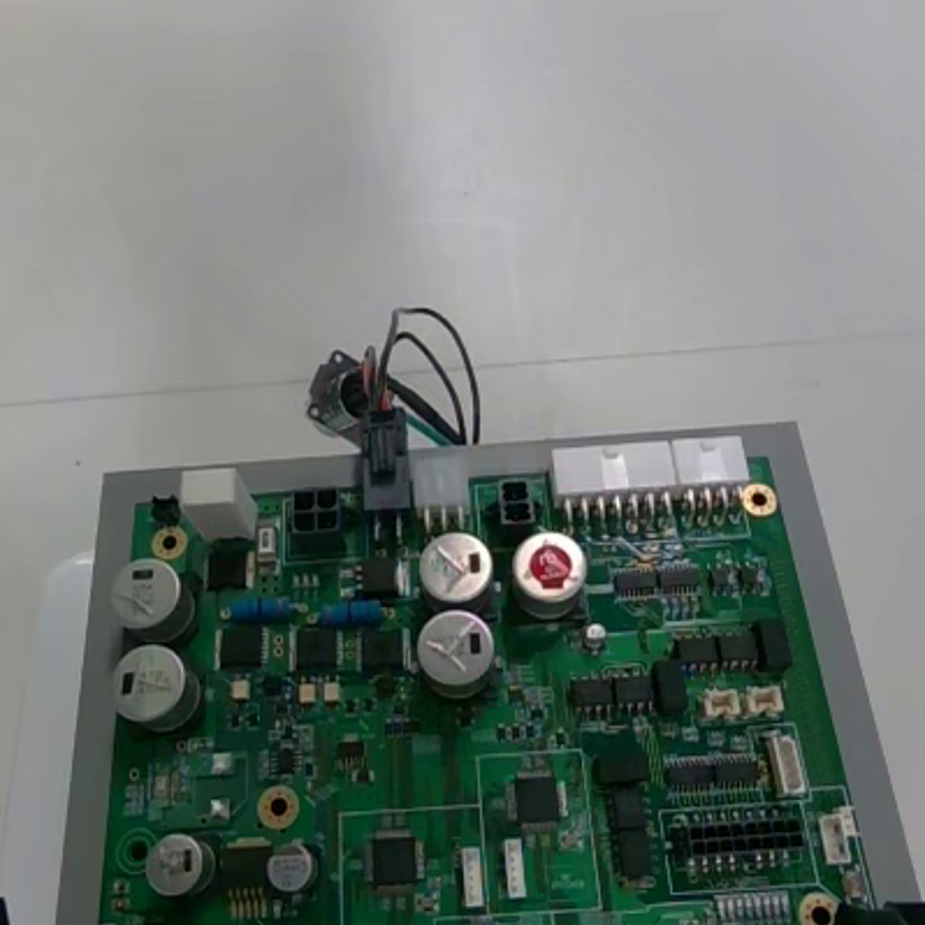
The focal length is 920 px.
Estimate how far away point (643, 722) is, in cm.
21.8
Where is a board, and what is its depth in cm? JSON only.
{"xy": [652, 889], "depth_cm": 20.3}
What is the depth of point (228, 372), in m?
0.439
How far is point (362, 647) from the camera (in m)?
0.229
